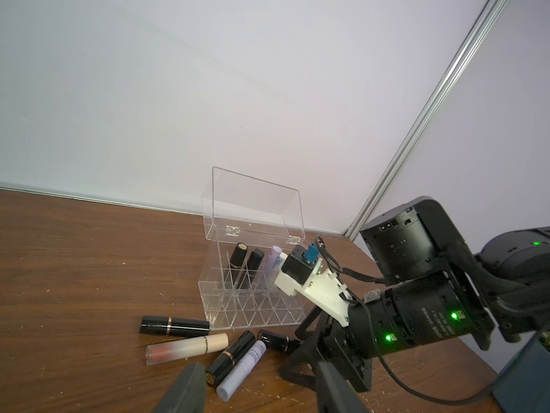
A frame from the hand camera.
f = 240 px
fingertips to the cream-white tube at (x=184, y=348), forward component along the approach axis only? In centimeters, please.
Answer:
12.5
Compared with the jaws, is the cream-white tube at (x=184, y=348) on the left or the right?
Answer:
left
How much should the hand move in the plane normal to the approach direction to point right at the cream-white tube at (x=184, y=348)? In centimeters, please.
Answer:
8.2 to the left / 14.5 down
